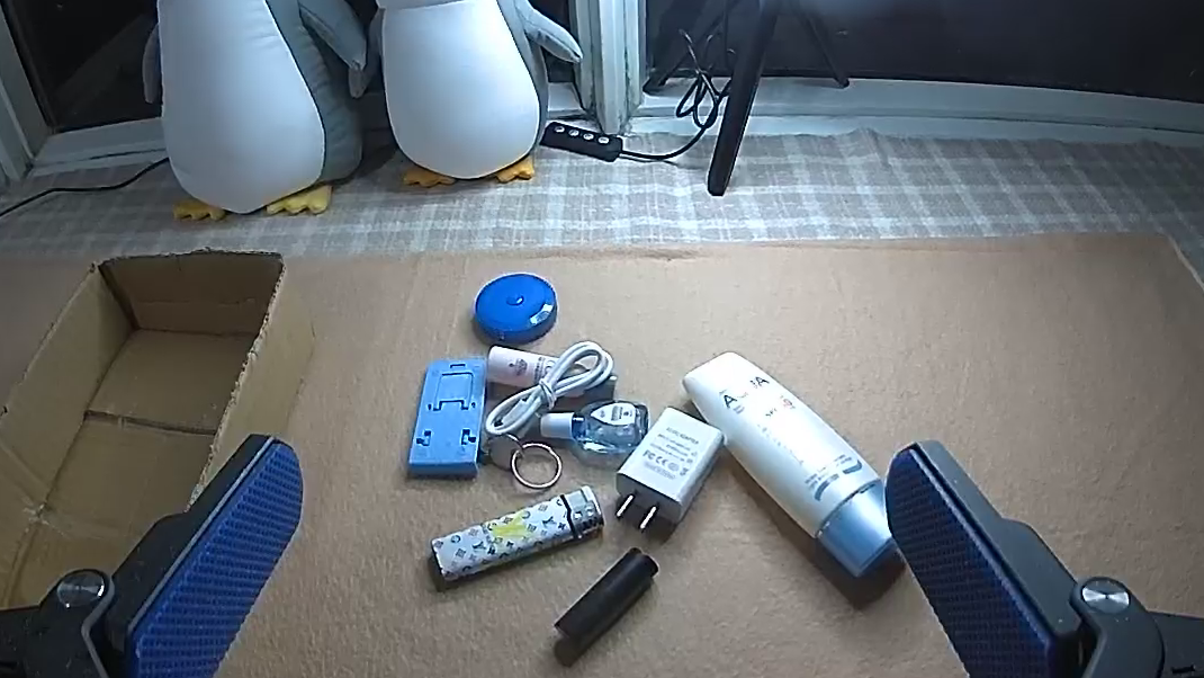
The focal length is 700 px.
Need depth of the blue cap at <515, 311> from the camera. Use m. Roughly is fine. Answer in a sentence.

The camera is separated from the blue cap at <515, 311> by 0.41m.

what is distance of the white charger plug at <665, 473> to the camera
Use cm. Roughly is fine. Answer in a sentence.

Seen from the camera, the white charger plug at <665, 473> lies at a depth of 31cm.

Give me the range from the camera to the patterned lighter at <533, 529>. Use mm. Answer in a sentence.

The patterned lighter at <533, 529> is at a depth of 305mm.

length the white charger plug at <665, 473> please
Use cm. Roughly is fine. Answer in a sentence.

A ruler laid along the white charger plug at <665, 473> would read about 6cm.

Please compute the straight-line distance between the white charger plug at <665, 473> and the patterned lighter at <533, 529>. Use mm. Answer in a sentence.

The direct distance between the white charger plug at <665, 473> and the patterned lighter at <533, 529> works out to 67mm.

